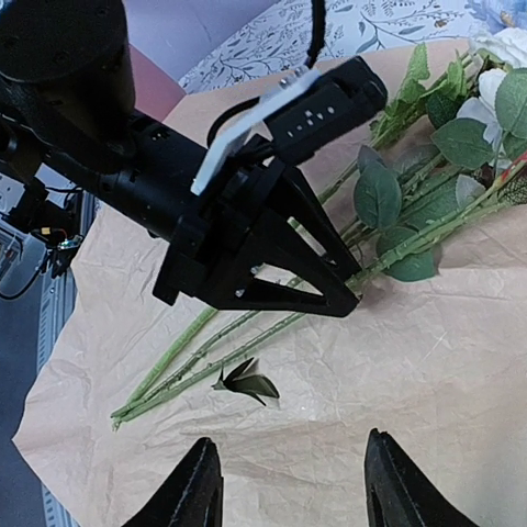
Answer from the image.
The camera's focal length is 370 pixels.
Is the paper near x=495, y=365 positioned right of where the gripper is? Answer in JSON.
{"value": true}
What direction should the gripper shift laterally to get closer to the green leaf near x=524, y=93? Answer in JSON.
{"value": "right"}
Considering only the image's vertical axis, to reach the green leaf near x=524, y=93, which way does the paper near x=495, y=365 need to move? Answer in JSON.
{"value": "up"}
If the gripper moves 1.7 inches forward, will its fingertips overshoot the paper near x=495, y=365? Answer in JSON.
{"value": false}
